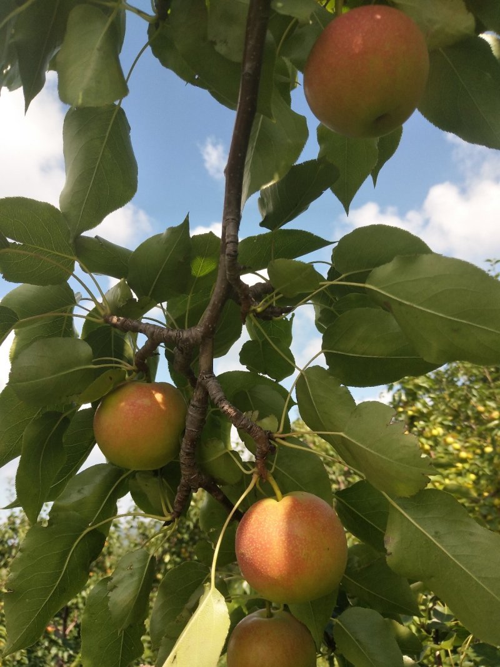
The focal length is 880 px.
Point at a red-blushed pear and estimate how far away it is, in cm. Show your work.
Pixel: (367, 71)
Edge pixels: (332, 129), (402, 12)
Size in the image = sqrt((402 - 332)^2 + (129 - 12)^2) = 136 px
Actual size ≈ 5.6 cm
Distance from the camera = focal length * actual size / size in the image = 880 * 5.6 / 136 = 36.2 cm
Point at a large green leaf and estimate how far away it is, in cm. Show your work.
Pixel: (59, 554)
Edge pixels: (5, 651), (109, 466)
Size in the image = sqrt((109 - 5)^2 + (651 - 466)^2) = 212 px
Actual size ≈ 11.0 cm
Distance from the camera = focal length * actual size / size in the image = 880 * 11.0 / 212 = 45.7 cm
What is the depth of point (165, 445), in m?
0.45
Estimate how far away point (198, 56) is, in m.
0.37
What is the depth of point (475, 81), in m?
0.41
